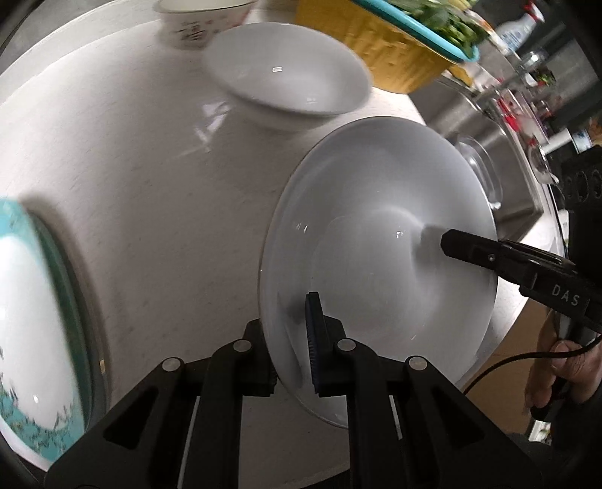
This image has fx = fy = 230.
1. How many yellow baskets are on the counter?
Just one
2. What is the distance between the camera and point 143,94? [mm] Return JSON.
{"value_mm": 121}
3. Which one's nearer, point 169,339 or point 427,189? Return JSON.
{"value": "point 169,339"}
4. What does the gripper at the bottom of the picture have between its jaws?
The rim of a white bowl
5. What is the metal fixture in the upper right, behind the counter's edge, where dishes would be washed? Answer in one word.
Sink
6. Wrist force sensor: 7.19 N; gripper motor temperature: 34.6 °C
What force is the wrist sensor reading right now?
The wrist force sensor reads 7.19 N.
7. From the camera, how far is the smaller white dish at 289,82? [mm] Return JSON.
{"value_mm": 156}
